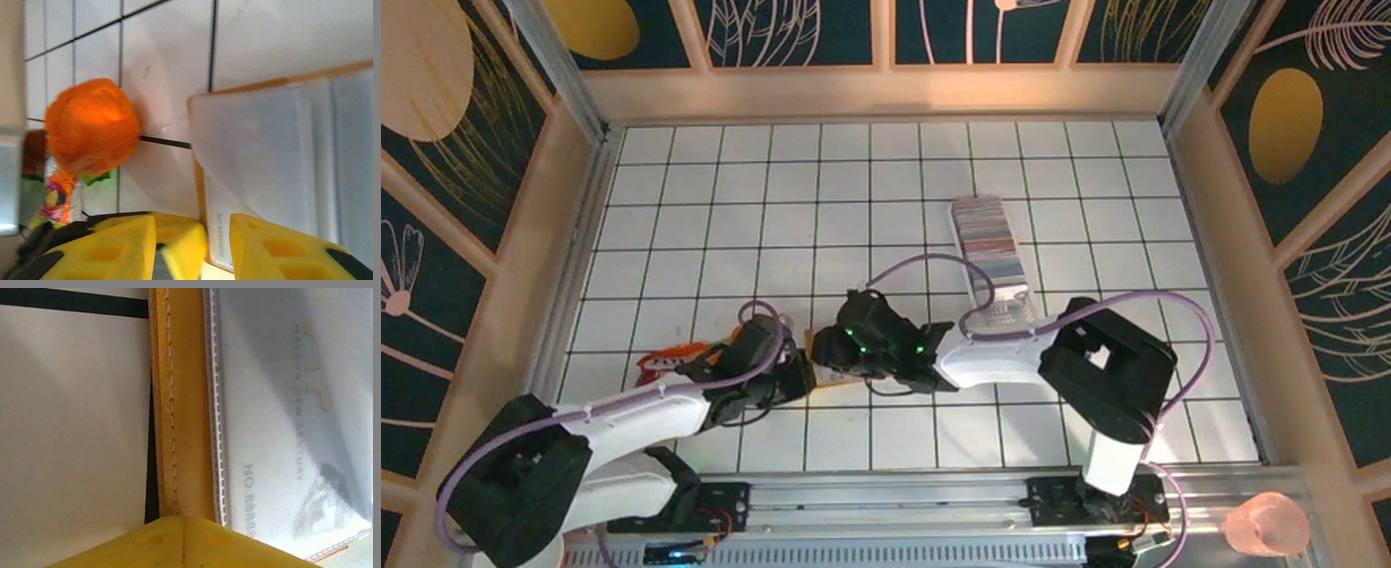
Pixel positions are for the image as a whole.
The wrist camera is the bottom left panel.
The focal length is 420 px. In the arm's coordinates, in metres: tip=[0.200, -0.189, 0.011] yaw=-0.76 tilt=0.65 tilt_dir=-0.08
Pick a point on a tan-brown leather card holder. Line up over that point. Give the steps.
Tan-brown leather card holder: at (172, 341)
Where the gripper would land: (171, 531)
Offset right in the picture ≈ -0.004 m
Offset up in the picture ≈ 0.045 m
Picture right, in the arm's axes = (cos(yaw), sin(yaw)) = (cos(-0.76), sin(-0.76)) = (0.725, -0.689)
Picture up, in the arm's axes = (-sin(yaw), cos(yaw)) = (0.689, 0.725)
Move = offset right · picture right + offset up · picture up = -0.004 · (0.725, -0.689) + 0.045 · (0.689, 0.725) = (0.028, 0.035) m
New position = tip + move = (0.200, -0.189) + (0.028, 0.035) = (0.228, -0.154) m
Length of the move = √(0.028² + 0.035²) = 0.045 m
Lined up already (within 0.02 m)? 0.045 ≥ 0.02, so no
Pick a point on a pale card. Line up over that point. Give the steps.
Pale card: at (283, 437)
Where the gripper would land: (171, 531)
Offset right in the picture ≈ 0.025 m
Offset up in the picture ≈ 0.023 m
Picture right, in the arm's axes = (cos(yaw), sin(yaw)) = (cos(-0.76), sin(-0.76)) = (0.725, -0.689)
Picture up, in the arm's axes = (-sin(yaw), cos(yaw)) = (0.689, 0.725)
Move = offset right · picture right + offset up · picture up = 0.025 · (0.725, -0.689) + 0.023 · (0.689, 0.725) = (0.034, -0.001) m
New position = tip + move = (0.200, -0.189) + (0.034, -0.001) = (0.234, -0.190) m
Length of the move = √(0.034² + (-0.001)²) = 0.034 m
Lined up already (within 0.02 m)? 0.034 ≥ 0.02, so no
